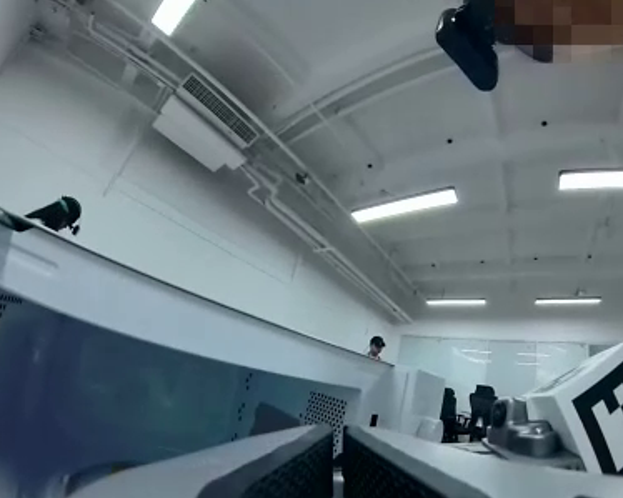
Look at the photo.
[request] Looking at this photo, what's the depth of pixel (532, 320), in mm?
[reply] 3874 millimeters
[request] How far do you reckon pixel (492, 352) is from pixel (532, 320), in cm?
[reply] 109.9 centimeters
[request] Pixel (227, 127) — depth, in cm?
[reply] 232.5 centimeters
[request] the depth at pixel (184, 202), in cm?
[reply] 267.4 centimeters
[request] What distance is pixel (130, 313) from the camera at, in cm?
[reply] 12.4 centimeters
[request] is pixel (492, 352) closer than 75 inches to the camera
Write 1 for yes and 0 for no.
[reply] 0
